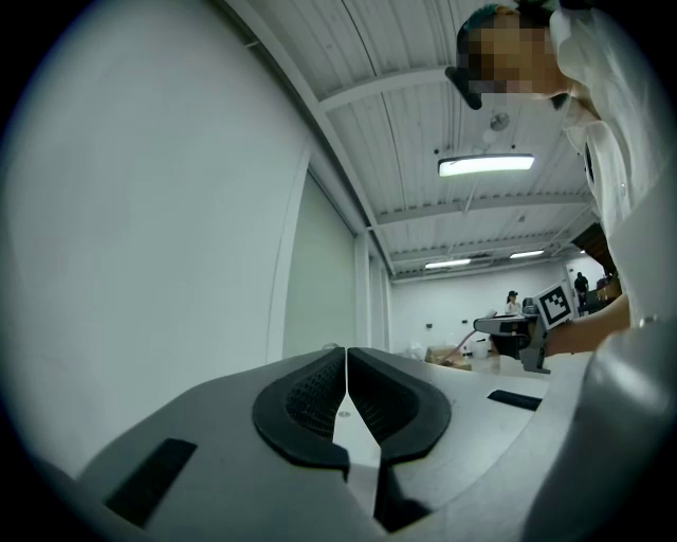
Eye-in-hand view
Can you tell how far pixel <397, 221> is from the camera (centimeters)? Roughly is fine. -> 244
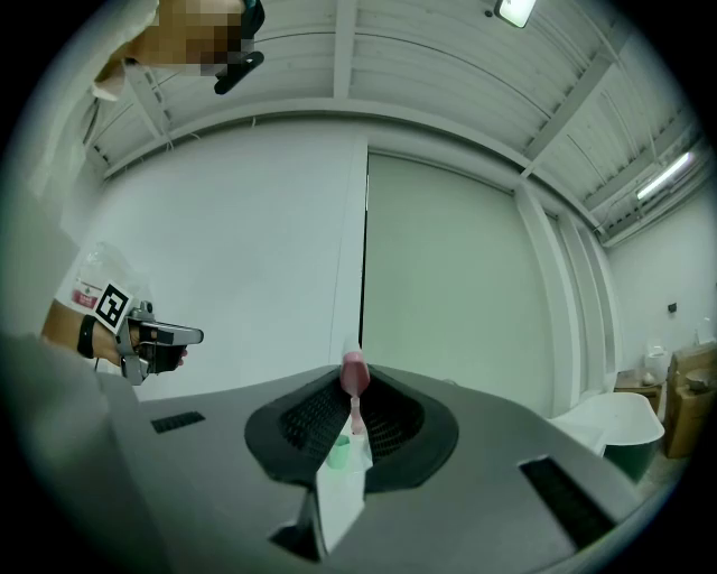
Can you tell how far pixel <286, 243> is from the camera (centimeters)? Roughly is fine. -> 66
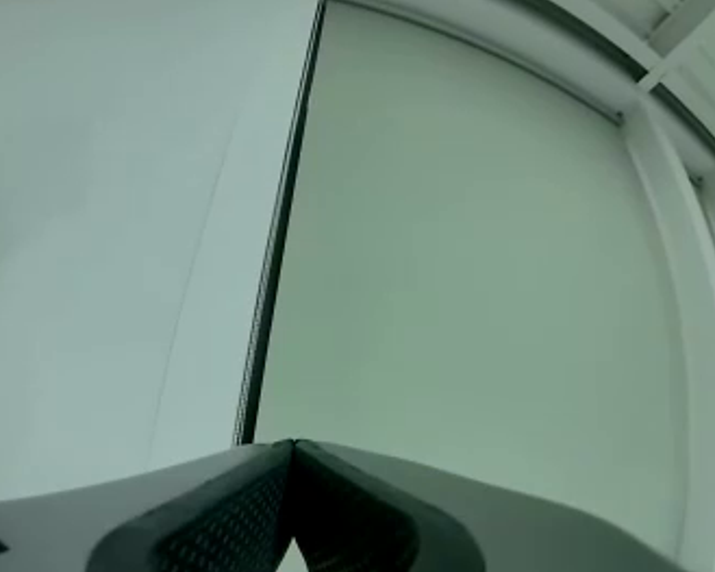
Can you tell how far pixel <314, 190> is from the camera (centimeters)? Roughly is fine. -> 71
